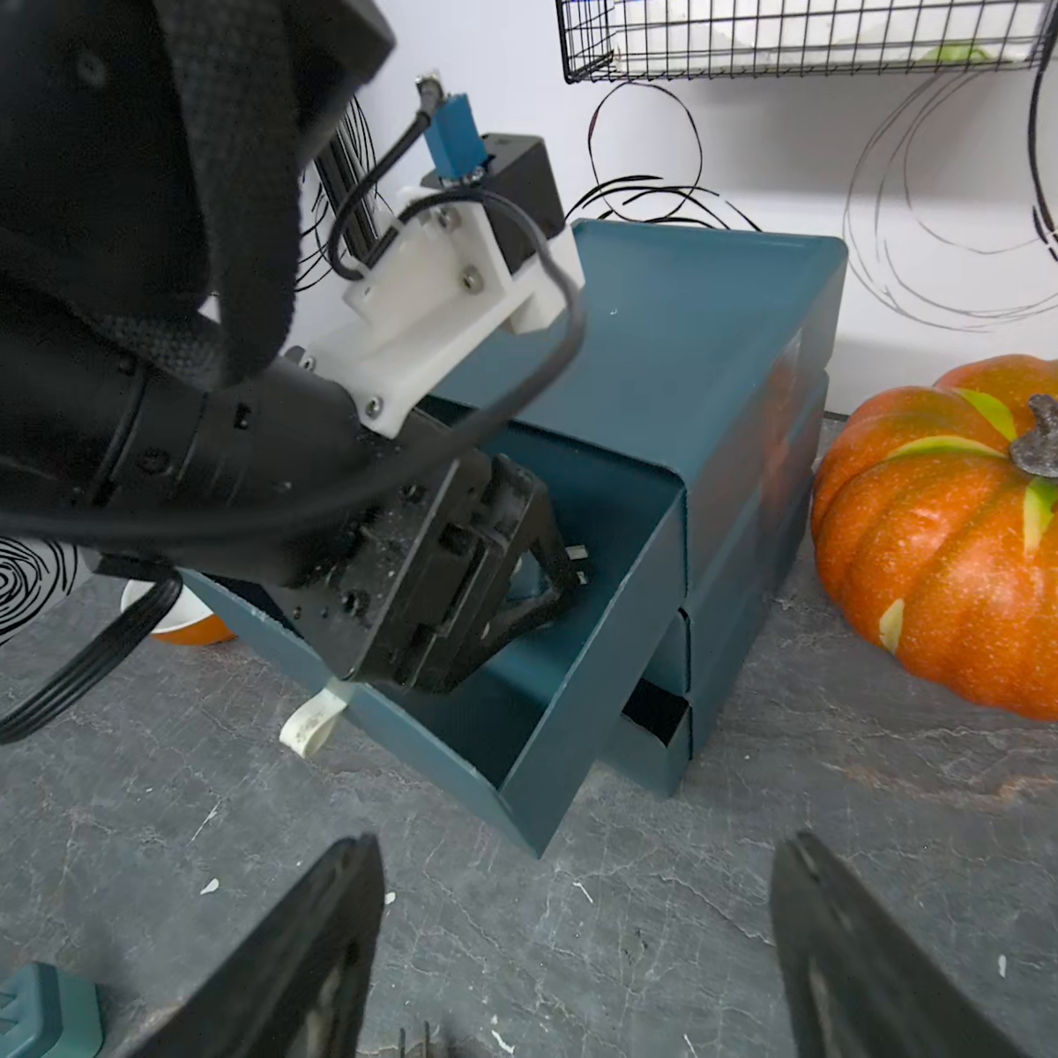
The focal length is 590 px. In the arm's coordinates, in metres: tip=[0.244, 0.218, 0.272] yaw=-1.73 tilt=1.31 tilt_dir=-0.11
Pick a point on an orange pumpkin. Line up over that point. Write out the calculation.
Orange pumpkin: at (1054, 523)
Where the gripper would land: below the image
Offset right in the image ~ 0.215 m
Offset up in the image ~ 0.184 m
Image right, in the arm's axes = (cos(yaw), sin(yaw)) = (cos(-1.73), sin(-1.73)) = (-0.159, -0.987)
Image up, in the arm's axes = (-sin(yaw), cos(yaw)) = (0.987, -0.159)
Move = offset right * image right + offset up * image up = 0.215 * (-0.159, -0.987) + 0.184 * (0.987, -0.159) = (0.147, -0.241) m
New position = tip + move = (0.244, 0.218) + (0.147, -0.241) = (0.391, -0.023) m
Length of the move = sqrt(0.147**2 + (-0.241)**2) = 0.282 m
Lined up already (within 0.02 m)? 0.282 >= 0.02, so no
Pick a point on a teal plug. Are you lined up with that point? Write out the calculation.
Teal plug: at (42, 1008)
Where the gripper would land: below the image
Offset right in the image ~ -0.313 m
Offset up in the image ~ 0.030 m
Image right, in the arm's axes = (cos(yaw), sin(yaw)) = (cos(-1.73), sin(-1.73)) = (-0.159, -0.987)
Image up, in the arm's axes = (-sin(yaw), cos(yaw)) = (0.987, -0.159)
Move = offset right * image right + offset up * image up = -0.313 * (-0.159, -0.987) + 0.030 * (0.987, -0.159) = (0.079, 0.304) m
New position = tip + move = (0.244, 0.218) + (0.079, 0.304) = (0.323, 0.522) m
Length of the move = sqrt(0.079**2 + 0.304**2) = 0.314 m
Lined up (within 0.02 m)? 0.314 >= 0.02, so no
